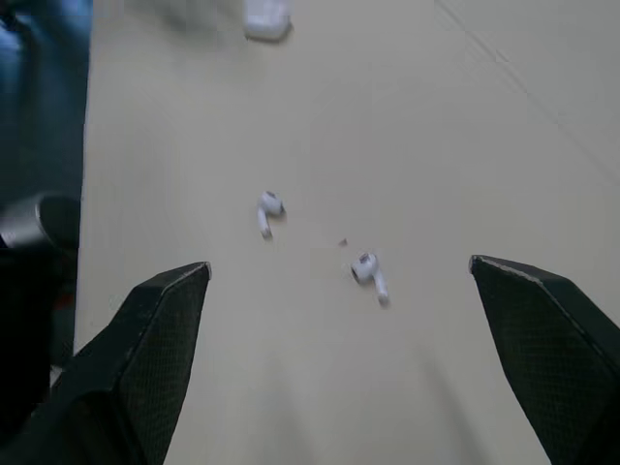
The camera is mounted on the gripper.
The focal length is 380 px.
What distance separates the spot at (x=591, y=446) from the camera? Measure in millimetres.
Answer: 62 millimetres
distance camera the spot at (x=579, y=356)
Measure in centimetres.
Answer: 6.3 centimetres
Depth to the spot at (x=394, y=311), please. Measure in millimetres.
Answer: 208 millimetres
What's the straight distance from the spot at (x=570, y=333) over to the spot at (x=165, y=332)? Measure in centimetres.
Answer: 7.3 centimetres
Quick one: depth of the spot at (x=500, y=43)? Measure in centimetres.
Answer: 37.1 centimetres
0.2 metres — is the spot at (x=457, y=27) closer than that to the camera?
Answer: No
